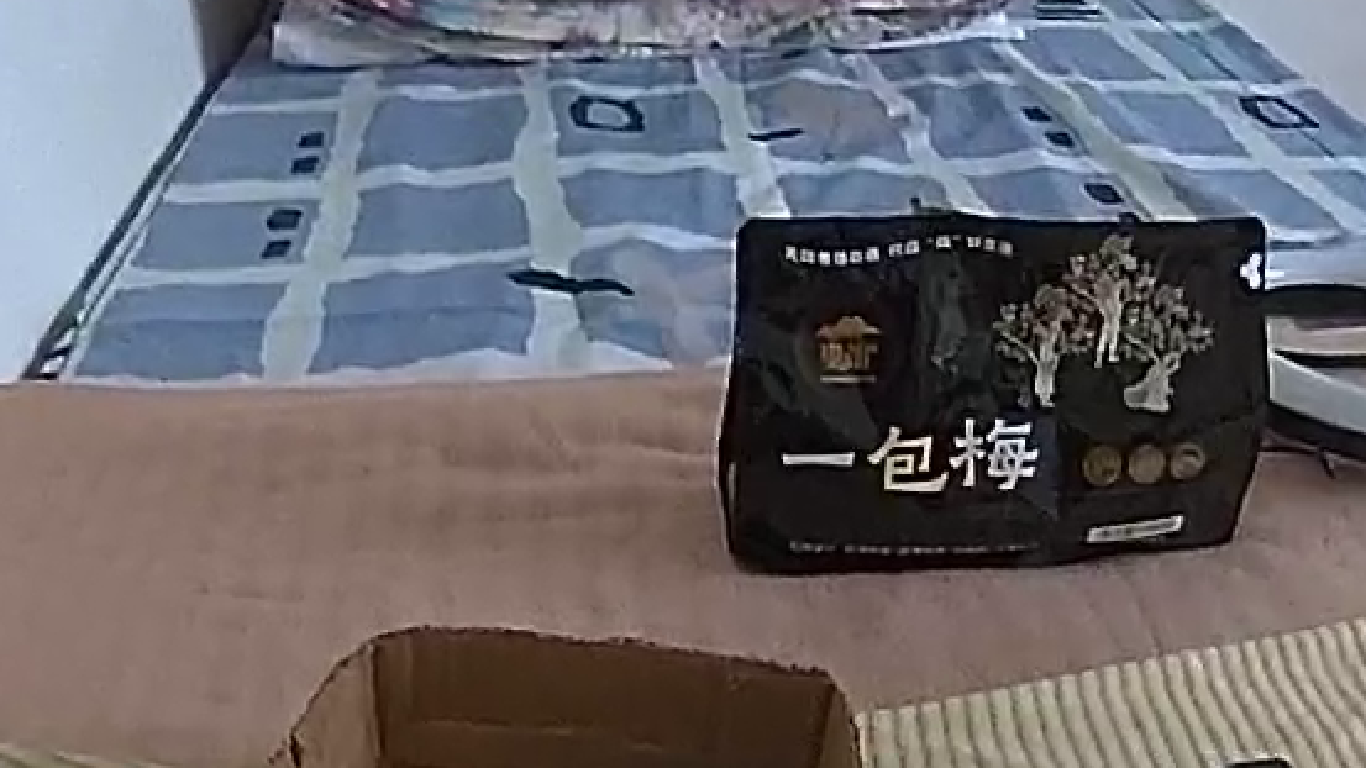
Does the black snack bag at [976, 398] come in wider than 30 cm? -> no
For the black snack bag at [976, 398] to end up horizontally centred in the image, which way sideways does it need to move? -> left
